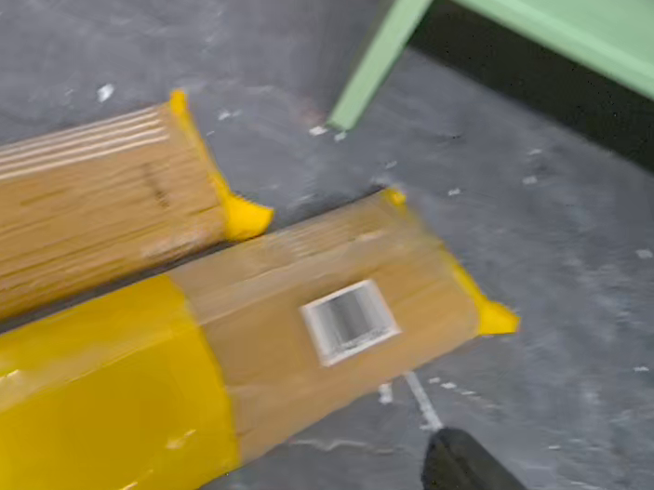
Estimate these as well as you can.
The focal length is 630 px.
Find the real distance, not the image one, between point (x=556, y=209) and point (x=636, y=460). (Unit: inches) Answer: Approximately 5.1 inches
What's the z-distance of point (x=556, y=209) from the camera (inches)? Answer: Approximately 16.8 inches
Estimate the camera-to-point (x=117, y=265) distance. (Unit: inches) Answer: Approximately 10.8 inches
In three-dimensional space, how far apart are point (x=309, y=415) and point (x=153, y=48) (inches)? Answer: Approximately 8.6 inches
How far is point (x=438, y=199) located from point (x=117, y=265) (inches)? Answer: Approximately 7.9 inches
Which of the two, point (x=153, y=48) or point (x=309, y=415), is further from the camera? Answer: Point (x=153, y=48)
